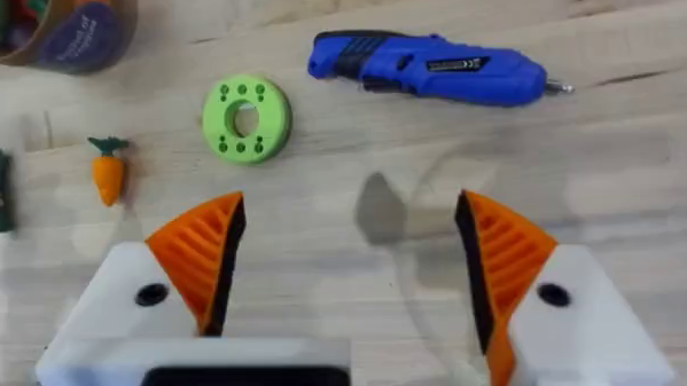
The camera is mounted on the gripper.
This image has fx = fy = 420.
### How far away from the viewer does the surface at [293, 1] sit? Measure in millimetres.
416

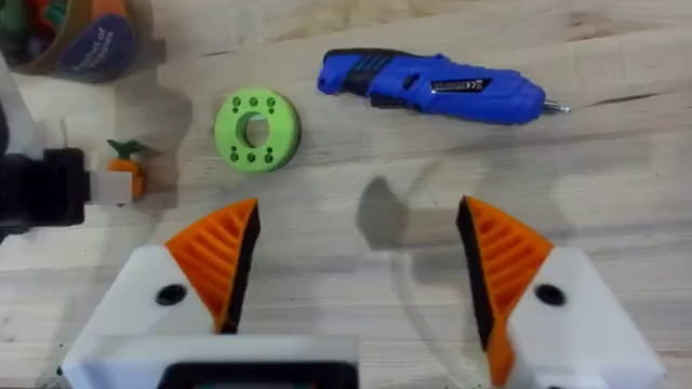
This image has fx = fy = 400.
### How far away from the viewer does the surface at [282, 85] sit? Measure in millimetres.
418

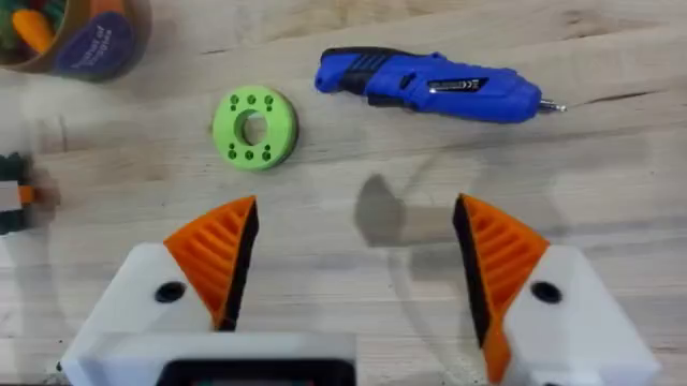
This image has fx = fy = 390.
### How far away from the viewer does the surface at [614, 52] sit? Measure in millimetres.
350

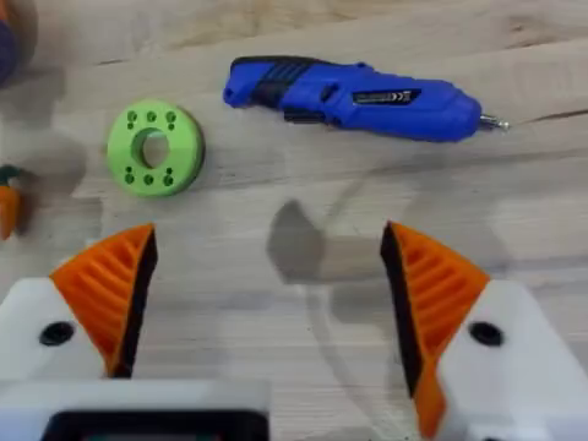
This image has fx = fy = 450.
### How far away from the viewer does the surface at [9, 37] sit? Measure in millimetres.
409

